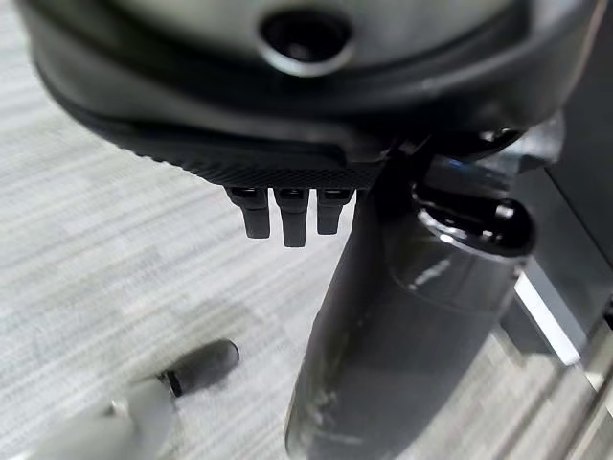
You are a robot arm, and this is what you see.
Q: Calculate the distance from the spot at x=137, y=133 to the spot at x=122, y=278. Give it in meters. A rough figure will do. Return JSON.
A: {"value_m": 0.59}
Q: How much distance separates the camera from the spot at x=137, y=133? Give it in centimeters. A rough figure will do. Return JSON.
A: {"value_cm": 6}
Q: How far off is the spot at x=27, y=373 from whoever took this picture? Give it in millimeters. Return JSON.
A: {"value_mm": 464}
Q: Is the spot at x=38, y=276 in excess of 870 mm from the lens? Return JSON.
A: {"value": false}
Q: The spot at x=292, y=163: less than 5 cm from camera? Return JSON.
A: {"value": false}
